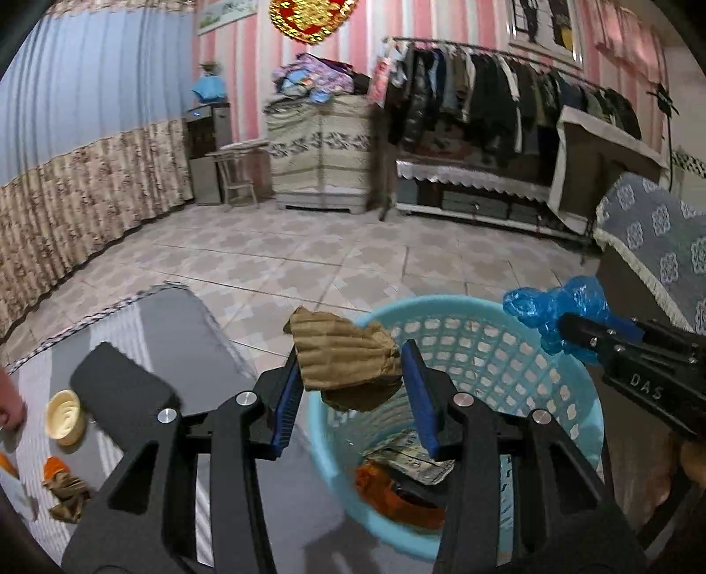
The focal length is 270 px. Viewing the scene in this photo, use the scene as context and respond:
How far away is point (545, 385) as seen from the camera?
0.217 meters

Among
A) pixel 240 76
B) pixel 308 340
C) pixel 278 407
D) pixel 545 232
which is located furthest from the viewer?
pixel 240 76

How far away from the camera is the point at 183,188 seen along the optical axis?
7.623 ft

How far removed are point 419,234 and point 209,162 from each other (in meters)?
2.032

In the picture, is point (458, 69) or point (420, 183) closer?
point (458, 69)

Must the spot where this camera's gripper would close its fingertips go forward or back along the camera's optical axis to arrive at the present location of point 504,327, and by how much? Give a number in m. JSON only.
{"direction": "forward", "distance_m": 0.128}

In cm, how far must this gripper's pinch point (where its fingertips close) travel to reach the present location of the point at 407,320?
14.8

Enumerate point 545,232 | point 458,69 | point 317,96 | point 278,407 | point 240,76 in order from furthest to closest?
point 240,76
point 545,232
point 317,96
point 458,69
point 278,407

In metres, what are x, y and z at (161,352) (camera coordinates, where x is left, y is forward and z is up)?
(0.197, 0.225, -0.074)

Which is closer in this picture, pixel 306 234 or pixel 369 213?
pixel 306 234

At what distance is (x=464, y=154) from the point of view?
6.101ft

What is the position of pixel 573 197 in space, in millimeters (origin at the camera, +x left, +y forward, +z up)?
(-1434, 1274, 544)

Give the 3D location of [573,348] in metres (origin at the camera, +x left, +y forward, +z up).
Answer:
(-0.153, 0.139, -0.046)

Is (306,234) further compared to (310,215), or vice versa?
(310,215)

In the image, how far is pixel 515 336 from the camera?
251 millimetres

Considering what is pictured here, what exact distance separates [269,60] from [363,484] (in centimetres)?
282.7

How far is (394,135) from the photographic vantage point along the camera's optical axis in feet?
5.868

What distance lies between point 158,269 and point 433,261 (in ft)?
5.177

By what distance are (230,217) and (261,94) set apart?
1.228 metres

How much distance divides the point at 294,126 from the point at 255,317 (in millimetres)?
1405

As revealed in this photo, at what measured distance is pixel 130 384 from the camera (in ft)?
0.553

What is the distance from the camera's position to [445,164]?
1.724 m

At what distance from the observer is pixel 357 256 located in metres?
1.412

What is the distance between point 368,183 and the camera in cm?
188.0

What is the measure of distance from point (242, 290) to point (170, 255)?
0.773 metres

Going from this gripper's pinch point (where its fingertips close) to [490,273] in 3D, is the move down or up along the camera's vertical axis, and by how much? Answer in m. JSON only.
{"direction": "up", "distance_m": 0.071}

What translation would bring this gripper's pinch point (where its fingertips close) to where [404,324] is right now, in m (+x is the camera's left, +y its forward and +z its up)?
(-0.052, 0.139, -0.009)
